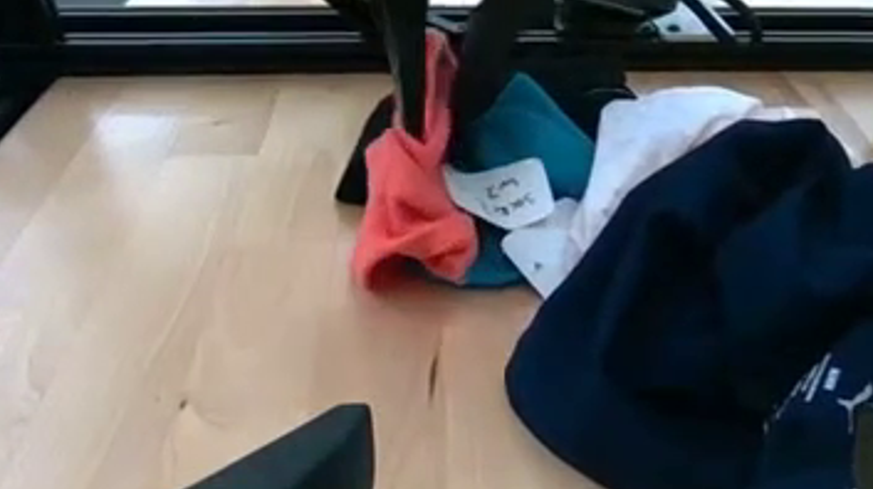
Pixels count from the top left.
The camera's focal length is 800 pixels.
Which side of the fingers is the blue garment at pixel column 795, row 290 on, and how far over in cm? Positive means right.
Answer: 7.3
Ignoring left-right and up-down, how far ahead of the fingers along the gripper's axis is the blue garment at pixel column 795, row 290 in cm?
Answer: 15.4
